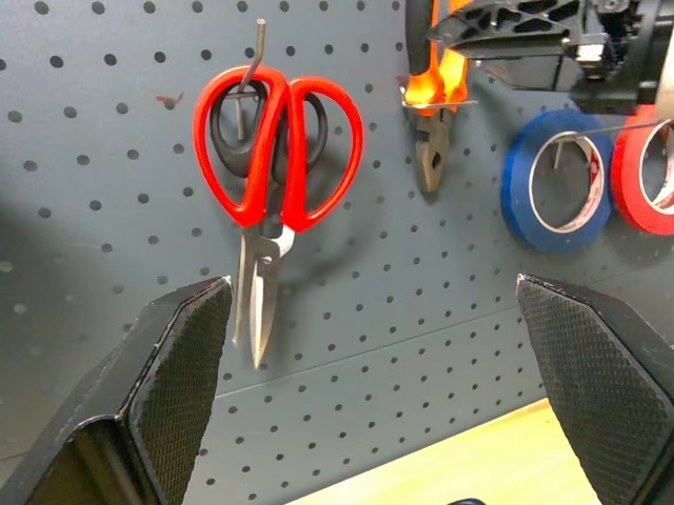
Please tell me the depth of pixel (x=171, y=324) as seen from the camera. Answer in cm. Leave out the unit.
7.4
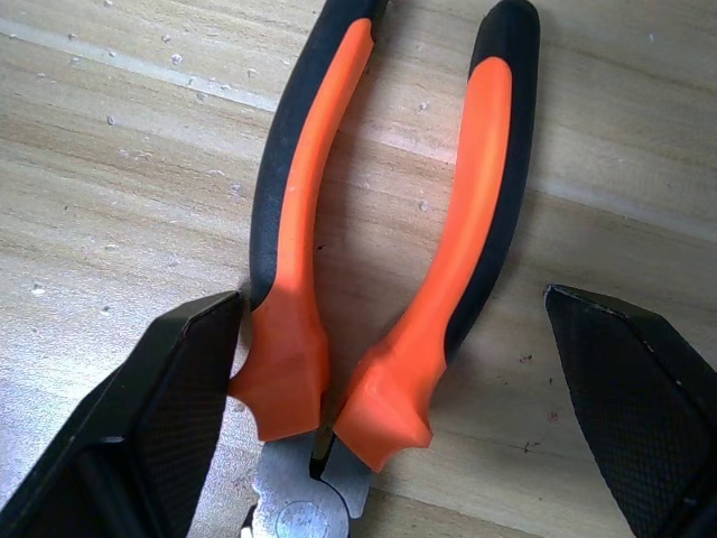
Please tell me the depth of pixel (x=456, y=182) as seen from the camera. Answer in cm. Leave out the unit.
9.7
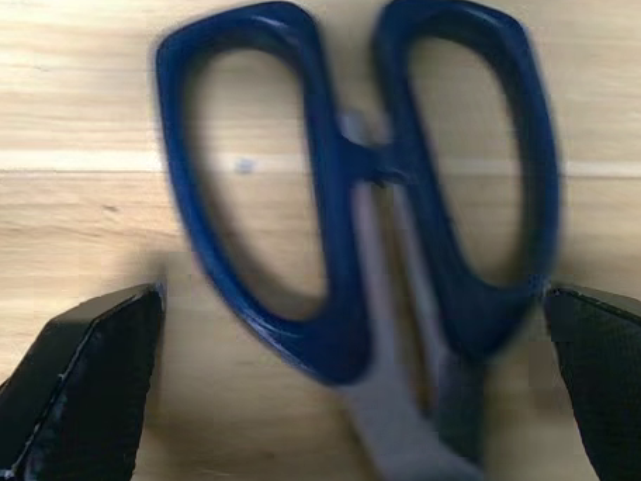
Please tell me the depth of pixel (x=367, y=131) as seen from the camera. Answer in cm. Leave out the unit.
11.9
